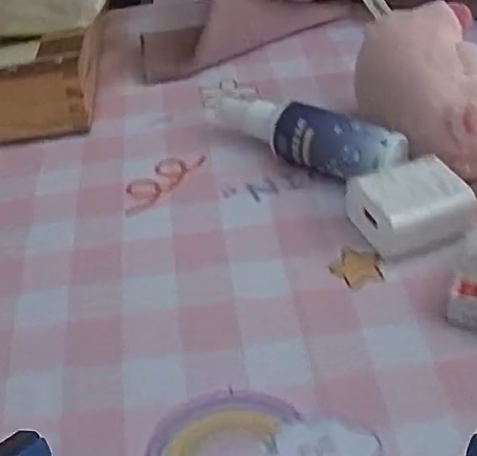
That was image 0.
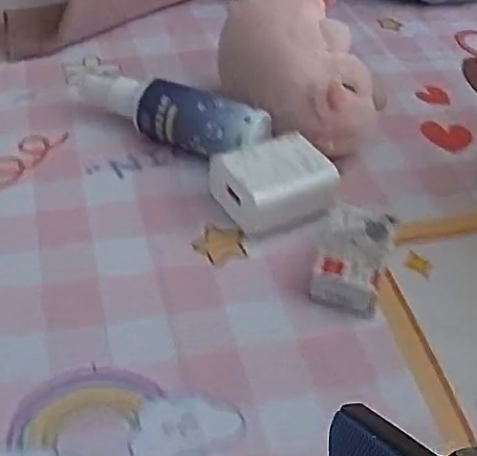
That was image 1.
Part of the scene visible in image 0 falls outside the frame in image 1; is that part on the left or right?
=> left
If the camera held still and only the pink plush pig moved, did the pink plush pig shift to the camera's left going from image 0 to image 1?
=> yes
